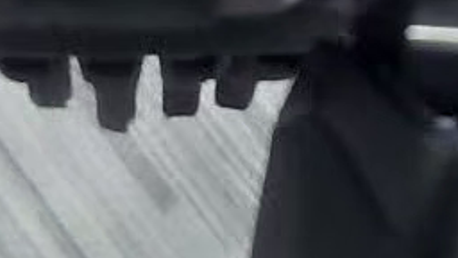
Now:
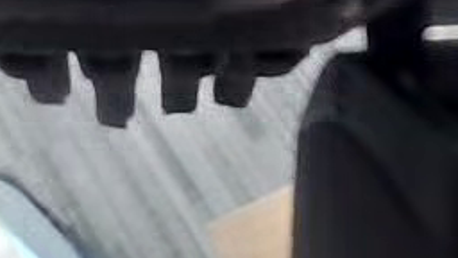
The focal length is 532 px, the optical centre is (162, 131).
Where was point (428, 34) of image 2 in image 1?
moved
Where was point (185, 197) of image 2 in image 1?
out of view
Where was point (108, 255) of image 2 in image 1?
out of view
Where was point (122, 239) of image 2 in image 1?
out of view
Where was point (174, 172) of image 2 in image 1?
out of view
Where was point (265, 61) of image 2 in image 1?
on the gripper
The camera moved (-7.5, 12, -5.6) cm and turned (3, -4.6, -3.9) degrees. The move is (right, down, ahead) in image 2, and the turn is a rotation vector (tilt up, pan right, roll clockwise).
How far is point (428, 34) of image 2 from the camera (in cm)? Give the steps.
Same point in image 1: it moved, so can't triangulate
Depth ≈ 5.0 cm
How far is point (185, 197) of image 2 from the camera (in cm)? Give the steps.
Same point in image 1: out of view, so can't triangulate
Depth ≈ 62.4 cm
